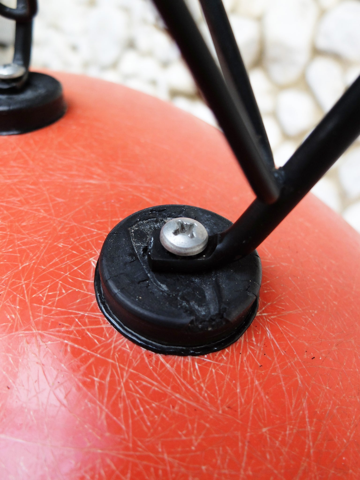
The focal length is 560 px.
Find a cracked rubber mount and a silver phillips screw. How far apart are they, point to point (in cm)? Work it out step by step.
Cracked rubber mount: at (173, 293), depth ≈ 12.3 cm
Silver phillips screw: at (184, 236), depth ≈ 12.6 cm
Gap across the image ≈ 1.2 cm
Depth gap = 12.6 - 12.3 = 0.3 cm
Total distance = √(gap across the image² + depth gap²) = √(1.2² + 0.3²) = 1.2 cm
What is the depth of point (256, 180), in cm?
10.7
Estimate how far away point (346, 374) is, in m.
0.129
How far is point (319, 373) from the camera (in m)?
0.127
